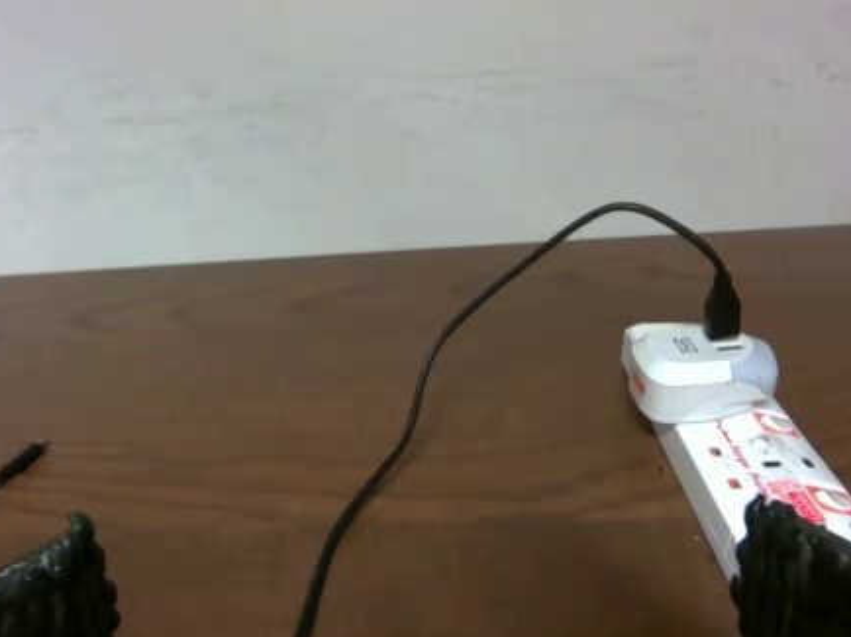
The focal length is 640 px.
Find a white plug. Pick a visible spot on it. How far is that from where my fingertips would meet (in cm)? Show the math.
Where the fingertips would meet: pixel (408, 583), depth: about 9.5 cm
White plug: pixel (700, 379), depth: about 31.7 cm
Ahead = object depth - fingertip depth = 31.7 - 9.5 = 22.2 cm
Right of the fingertips: about 14.5 cm
Down from the fingertips: about -2.0 cm
Total distance = sqrt(ahead^2 + right^2 + down^2) = sqrt(22.2^2 + 14.5^2 + (-2.0)^2) = 26.6 cm
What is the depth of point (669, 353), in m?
0.33
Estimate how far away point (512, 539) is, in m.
0.31
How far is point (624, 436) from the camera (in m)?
0.36
